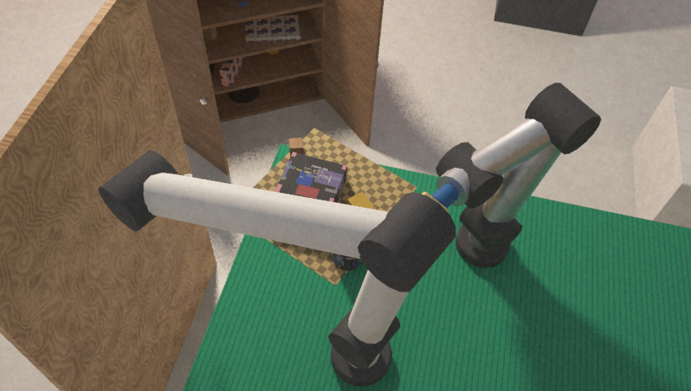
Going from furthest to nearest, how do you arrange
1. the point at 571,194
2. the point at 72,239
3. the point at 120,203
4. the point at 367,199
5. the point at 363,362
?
the point at 571,194 → the point at 367,199 → the point at 72,239 → the point at 363,362 → the point at 120,203

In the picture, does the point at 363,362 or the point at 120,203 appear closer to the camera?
the point at 120,203

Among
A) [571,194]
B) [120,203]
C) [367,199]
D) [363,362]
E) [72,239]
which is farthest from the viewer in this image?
[571,194]

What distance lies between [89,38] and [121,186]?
15.25 inches

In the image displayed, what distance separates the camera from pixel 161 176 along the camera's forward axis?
43.05 inches

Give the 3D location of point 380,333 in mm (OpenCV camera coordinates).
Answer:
(68, 264, 1186)

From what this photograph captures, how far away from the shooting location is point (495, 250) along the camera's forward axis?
149.1cm

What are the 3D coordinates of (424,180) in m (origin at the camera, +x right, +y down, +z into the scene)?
(0.217, -0.042, 1.707)

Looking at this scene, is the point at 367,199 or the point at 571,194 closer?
the point at 367,199

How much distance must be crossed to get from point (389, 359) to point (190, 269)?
1.05 metres

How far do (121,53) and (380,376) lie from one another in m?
0.93

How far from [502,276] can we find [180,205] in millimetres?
847

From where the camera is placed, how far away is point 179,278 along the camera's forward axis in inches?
82.72

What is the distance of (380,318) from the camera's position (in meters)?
1.11

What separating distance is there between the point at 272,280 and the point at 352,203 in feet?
0.92

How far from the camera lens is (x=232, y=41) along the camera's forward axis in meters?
2.70

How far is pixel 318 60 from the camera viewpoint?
291.5cm

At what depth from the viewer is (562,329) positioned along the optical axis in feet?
4.79

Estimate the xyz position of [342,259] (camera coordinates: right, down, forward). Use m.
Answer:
(-0.007, 0.153, 1.487)

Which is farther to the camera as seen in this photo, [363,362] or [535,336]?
[535,336]

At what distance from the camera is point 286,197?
1000 millimetres

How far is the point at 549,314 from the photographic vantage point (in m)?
1.48

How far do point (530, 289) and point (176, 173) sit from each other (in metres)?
0.90
